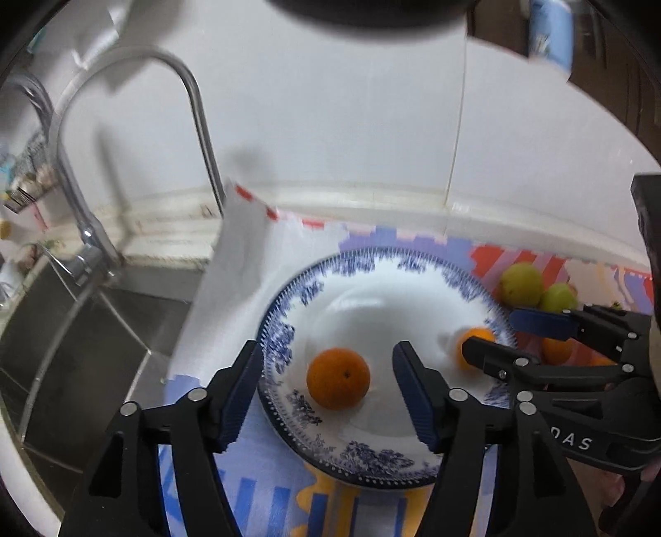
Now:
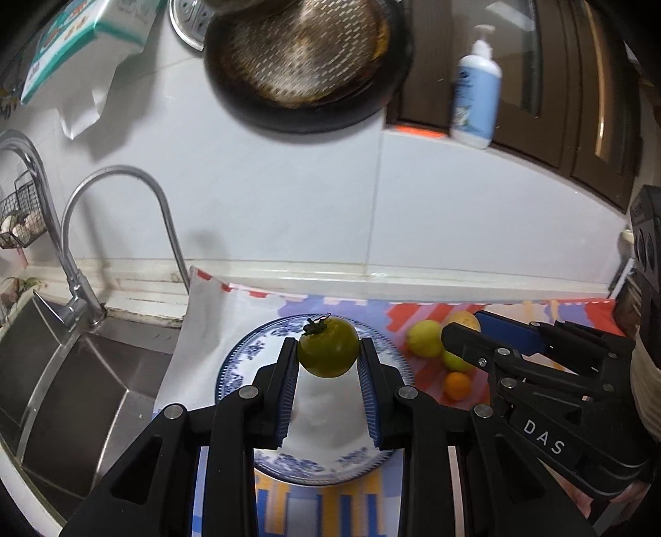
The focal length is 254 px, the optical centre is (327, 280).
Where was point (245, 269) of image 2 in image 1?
[297, 192]
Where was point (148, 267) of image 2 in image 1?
[175, 203]
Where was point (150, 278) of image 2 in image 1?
[177, 216]
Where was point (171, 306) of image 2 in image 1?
[200, 246]
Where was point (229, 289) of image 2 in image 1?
[276, 217]
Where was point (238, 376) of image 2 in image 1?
[287, 327]
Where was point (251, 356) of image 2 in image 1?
[306, 300]
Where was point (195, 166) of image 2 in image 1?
[235, 72]
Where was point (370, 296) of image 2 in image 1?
[451, 233]
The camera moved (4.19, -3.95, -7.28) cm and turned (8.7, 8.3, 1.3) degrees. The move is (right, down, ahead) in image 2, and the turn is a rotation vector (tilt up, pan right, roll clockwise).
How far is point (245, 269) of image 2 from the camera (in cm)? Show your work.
In image 1: (297, 192)
Lens distortion: small
Without the rotation = (297, 192) rotated by (-8.7, -8.3, -1.3) degrees = (259, 233)
Disparity in y = 233 - 269 = -36 px
Pixels from centre = 233 - 280 = -47 px
Depth = (focal length × move down - pixels from centre × move ahead) / disparity = (254 × (-3.95) - (-47) × (-7.28)) / (-36) = (-1003.3 - 342.16) / (-36) = -1345.46 / (-36) = 37.4 cm
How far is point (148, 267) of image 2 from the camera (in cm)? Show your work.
In image 1: (175, 203)
Lens distortion: too large to triangulate
Depth by eye ≈ 36.6 cm
